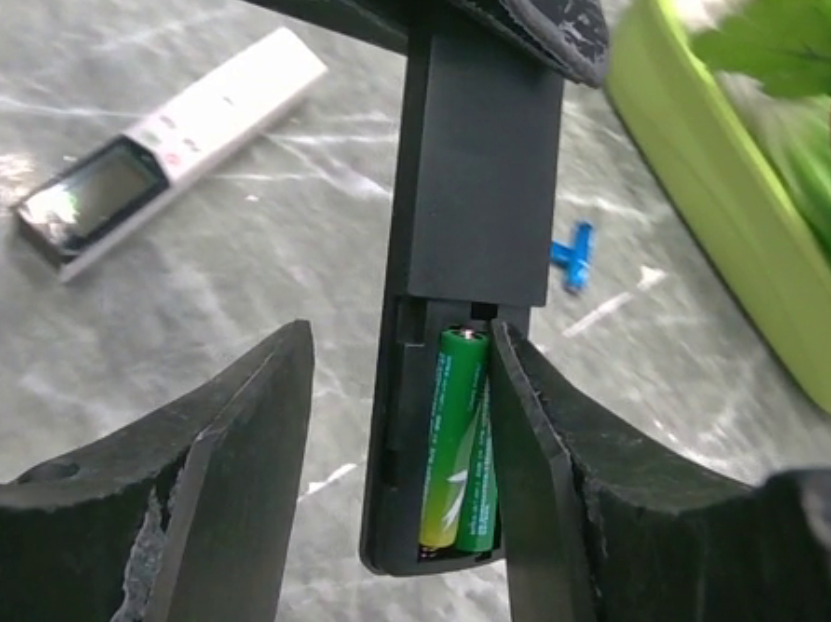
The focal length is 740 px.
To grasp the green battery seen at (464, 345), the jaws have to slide right.
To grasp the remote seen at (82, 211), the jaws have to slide left.
